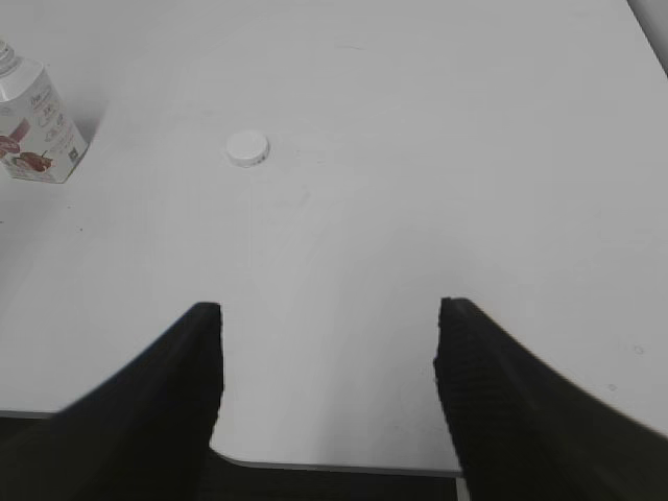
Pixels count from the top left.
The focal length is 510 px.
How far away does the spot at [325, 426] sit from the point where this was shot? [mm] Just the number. 338
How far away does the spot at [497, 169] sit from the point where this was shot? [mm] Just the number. 470
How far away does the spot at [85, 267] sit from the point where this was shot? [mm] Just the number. 414
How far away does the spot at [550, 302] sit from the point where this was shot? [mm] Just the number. 389
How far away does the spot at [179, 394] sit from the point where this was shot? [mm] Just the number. 90
